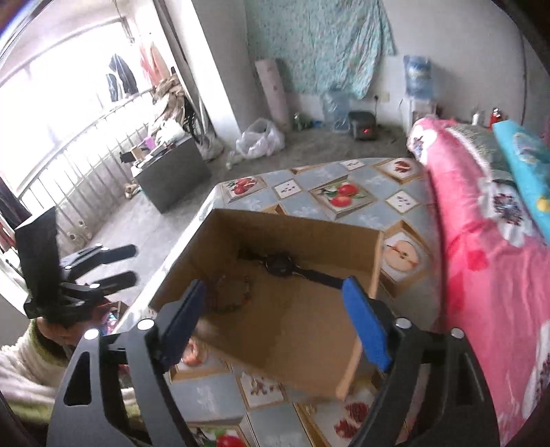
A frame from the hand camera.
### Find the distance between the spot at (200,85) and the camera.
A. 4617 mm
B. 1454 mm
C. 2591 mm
B

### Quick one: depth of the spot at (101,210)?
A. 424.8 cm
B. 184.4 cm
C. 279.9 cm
B

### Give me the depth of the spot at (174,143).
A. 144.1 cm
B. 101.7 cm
A

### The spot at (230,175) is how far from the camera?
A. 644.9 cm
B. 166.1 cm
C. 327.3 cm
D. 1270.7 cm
B

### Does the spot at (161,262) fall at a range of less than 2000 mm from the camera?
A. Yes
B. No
A

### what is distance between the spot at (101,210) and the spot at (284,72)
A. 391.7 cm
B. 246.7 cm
B

